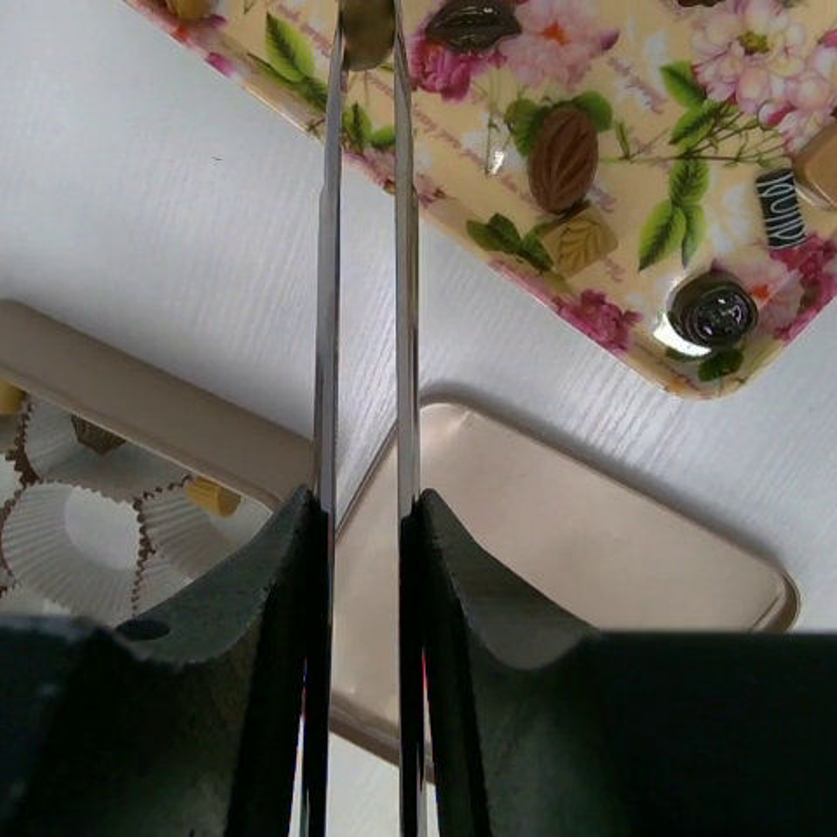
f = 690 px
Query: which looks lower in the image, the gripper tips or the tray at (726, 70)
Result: the gripper tips
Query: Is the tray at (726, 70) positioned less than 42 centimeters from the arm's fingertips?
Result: yes
